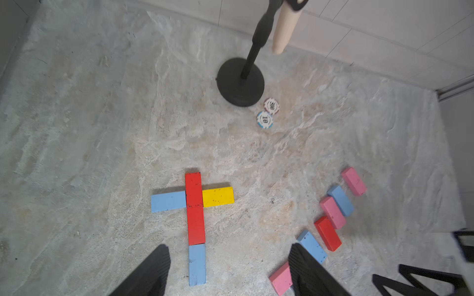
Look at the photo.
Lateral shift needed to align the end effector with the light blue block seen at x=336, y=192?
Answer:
235 mm right
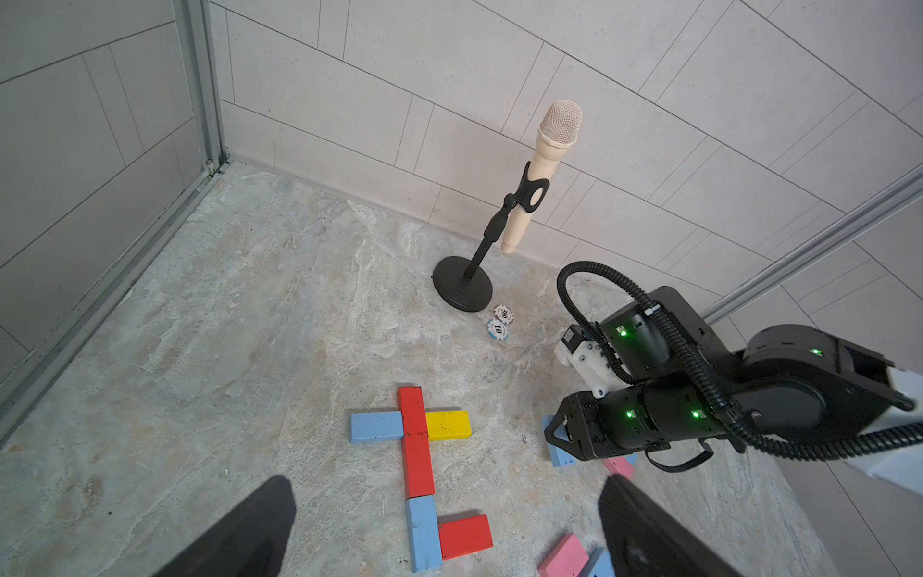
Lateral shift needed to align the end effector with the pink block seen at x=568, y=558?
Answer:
139 mm right
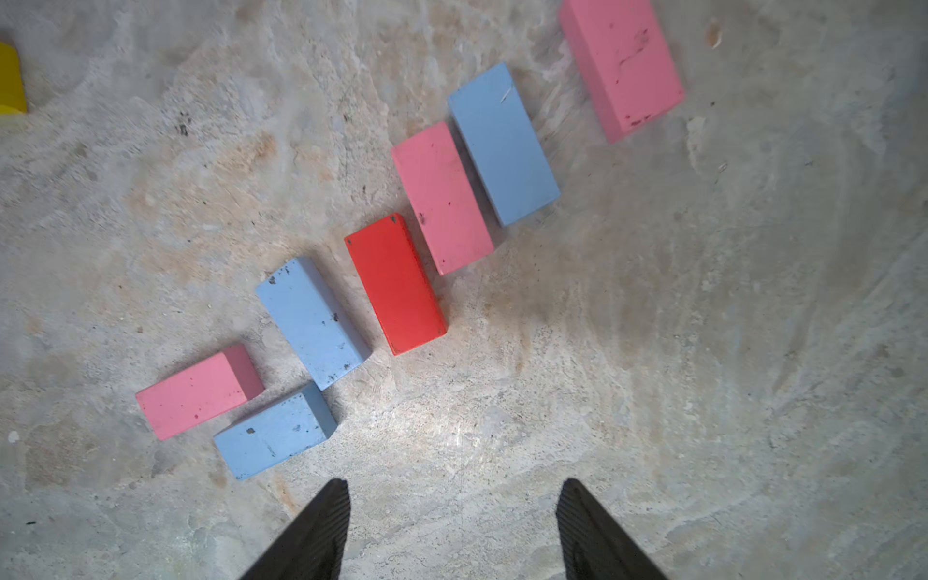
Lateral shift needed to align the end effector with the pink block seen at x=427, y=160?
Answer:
12 mm left
